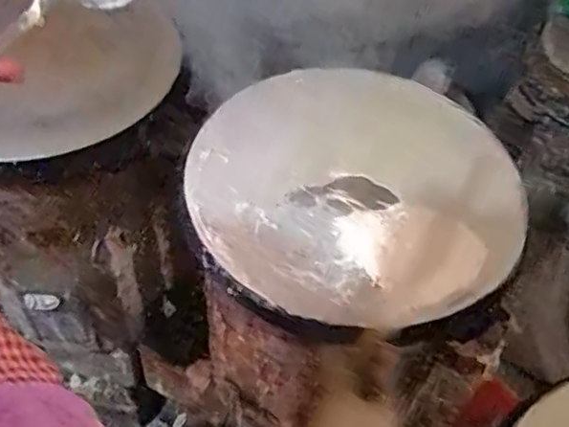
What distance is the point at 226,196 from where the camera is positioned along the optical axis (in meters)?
0.665

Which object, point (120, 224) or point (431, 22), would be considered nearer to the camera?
point (120, 224)

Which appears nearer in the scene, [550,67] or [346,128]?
[346,128]

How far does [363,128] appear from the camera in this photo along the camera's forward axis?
77.9cm

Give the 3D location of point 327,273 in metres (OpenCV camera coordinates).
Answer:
(0.043, 0.060, 0.617)

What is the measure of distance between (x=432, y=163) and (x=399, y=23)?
92.0 cm

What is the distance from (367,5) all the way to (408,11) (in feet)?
0.379

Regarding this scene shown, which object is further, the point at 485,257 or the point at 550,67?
the point at 550,67

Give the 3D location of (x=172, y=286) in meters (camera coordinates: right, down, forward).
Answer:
(-0.187, 0.123, 1.036)

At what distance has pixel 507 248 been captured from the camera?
0.641 meters

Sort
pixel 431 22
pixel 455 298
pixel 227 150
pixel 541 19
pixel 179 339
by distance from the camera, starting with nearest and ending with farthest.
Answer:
1. pixel 455 298
2. pixel 227 150
3. pixel 179 339
4. pixel 541 19
5. pixel 431 22

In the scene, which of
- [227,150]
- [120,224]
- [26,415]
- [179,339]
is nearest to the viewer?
[26,415]

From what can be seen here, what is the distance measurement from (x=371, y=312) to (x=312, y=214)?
0.121 meters

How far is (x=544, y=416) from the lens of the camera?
1.737 ft

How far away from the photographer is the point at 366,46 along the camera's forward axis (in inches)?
64.61

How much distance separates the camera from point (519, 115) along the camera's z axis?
1.435 metres

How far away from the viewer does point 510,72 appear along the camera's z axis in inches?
55.96

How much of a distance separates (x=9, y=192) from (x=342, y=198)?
0.403m

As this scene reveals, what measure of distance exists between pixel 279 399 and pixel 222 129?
1.134 ft

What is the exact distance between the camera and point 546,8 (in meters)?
1.298

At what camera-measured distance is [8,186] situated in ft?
2.411

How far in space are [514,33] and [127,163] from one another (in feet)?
3.342

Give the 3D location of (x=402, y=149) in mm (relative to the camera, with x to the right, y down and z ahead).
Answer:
(146, -79, 767)
